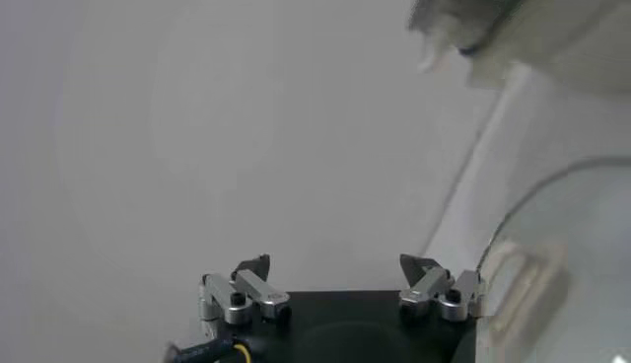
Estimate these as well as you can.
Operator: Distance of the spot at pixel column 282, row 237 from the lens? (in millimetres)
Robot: 738 mm.
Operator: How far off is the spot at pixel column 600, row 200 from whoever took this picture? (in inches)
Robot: Roughly 11.5 in.
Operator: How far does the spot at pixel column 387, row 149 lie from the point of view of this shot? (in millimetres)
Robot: Estimated at 668 mm.
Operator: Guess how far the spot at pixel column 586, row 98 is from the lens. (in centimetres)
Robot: Approximately 36.9 cm.
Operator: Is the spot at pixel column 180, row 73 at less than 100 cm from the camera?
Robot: Yep
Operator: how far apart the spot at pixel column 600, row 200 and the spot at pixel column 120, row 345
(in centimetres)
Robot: Roughly 103.0 cm.
